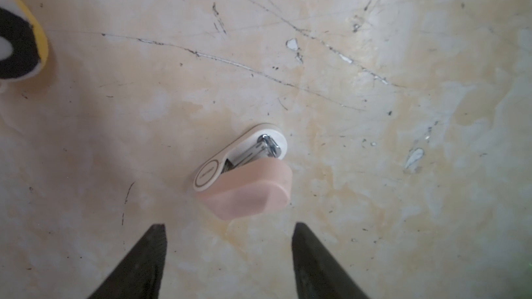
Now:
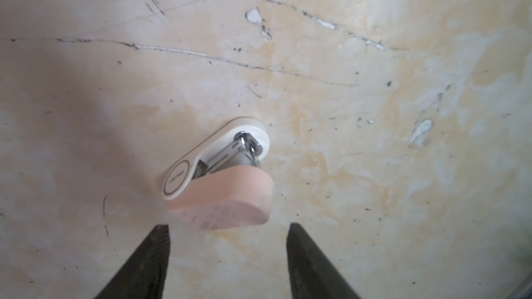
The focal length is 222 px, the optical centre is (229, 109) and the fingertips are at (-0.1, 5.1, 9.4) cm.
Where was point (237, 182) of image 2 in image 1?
[265, 168]
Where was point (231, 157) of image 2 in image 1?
[255, 155]
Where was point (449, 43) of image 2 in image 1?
[437, 87]
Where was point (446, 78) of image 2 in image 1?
[434, 114]
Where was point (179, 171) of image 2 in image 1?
[209, 168]
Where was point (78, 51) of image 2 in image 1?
[151, 51]
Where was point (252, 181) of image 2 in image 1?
[278, 168]
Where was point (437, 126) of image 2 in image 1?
[427, 155]
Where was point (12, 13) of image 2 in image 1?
[111, 15]
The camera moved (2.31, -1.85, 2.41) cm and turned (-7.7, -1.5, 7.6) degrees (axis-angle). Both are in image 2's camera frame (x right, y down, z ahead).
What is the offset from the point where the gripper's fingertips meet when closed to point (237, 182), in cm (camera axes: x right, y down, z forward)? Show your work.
In image 1: (265, 168)
Lens distortion: small
Corrected for the turn = (265, 168) rotated by (7.7, 1.5, -7.6) degrees = (275, 132)
Shift in y = 132 − 182 = -50 px
Pixels from centre = 132 − 109 = 23 px
Depth = (focal length × move down − pixels from centre × move ahead) / shift = (222 × (-1.85) − 23 × 2.41) / (-50) = (-410.7 − 55.43) / (-50) = -466.13 / (-50) = 9.3 cm
Right of the camera ≈ 0.4 cm
Down from the camera ≈ 2.8 cm
From the fingertips = (right, down, depth) − fingertips = (0.4, 2.8, 9.3) − (-0.1, 5.1, 9.4) = (0.5, -2.3, -0.1) cm
Is that point where the fingertips would close? no
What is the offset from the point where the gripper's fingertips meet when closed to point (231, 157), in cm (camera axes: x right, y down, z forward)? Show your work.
In image 1: (255, 155)
Lens distortion: small
Corrected for the turn = (255, 155) rotated by (7.7, 1.5, -7.6) degrees = (264, 121)
Shift in y = 121 − 157 = -36 px
Pixels from centre = 121 − 109 = 12 px
Depth = (focal length × move down − pixels from centre × move ahead) / shift = (222 × (-1.85) − 12 × 2.41) / (-36) = (-410.7 − 28.92) / (-36) = -439.62 / (-36) = 12.2 cm
Right of the camera ≈ 0.2 cm
Down from the camera ≈ 2.5 cm
From the fingertips = (right, down, depth) − fingertips = (0.2, 2.5, 12.2) − (-0.1, 5.1, 9.4) = (0.3, -2.6, 2.8) cm
Is that point where the fingertips would close? no
